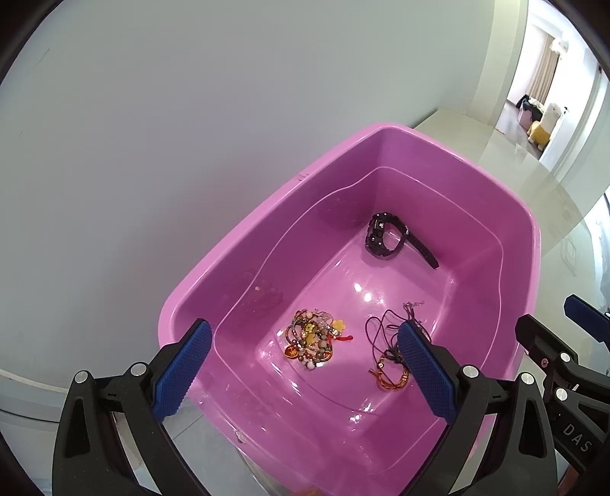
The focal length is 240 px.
3D distance between pixel column 427, row 132 and pixel column 226, row 193 = 60.8 centimetres
pixel column 414, row 84 distance from viewpoint = 43.1 centimetres
black watch (x, y) = column 397, row 239
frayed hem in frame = no
